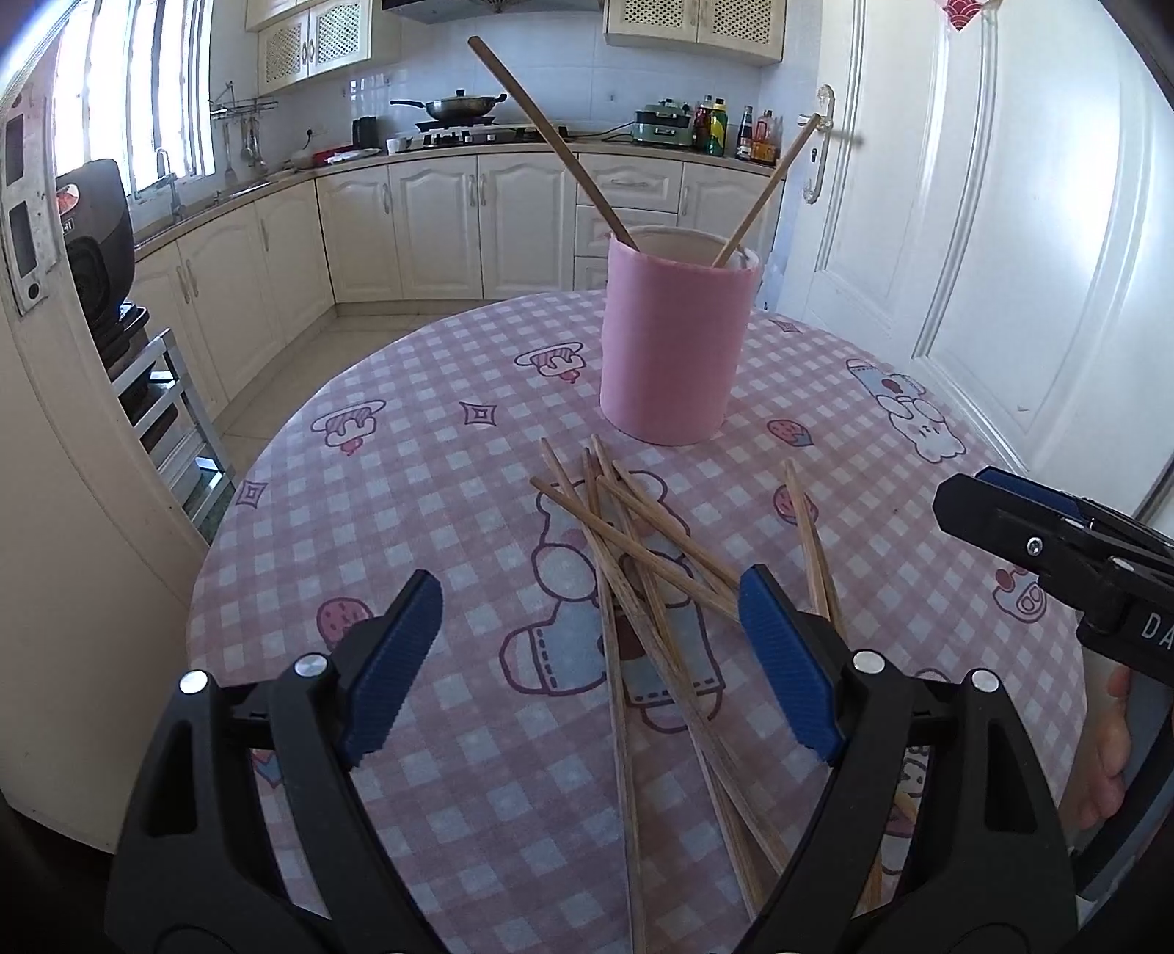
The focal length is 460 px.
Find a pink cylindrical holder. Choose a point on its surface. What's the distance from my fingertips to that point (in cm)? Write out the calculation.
Where the fingertips would meet: at (590, 570), depth ≈ 13.1 cm
Pink cylindrical holder: at (674, 316), depth ≈ 20.7 cm
Forward = object depth - fingertip depth = 20.7 - 13.1 = 7.6 cm
Right of the fingertips ≈ 4.0 cm
Down from the fingertips ≈ -9.9 cm
Distance = √(forward² + right² + down²) = √(7.6² + 4.0² + (-9.9)²) = 13.1 cm
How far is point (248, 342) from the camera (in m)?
1.338
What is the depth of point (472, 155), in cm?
146.0
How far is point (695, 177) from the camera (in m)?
1.468
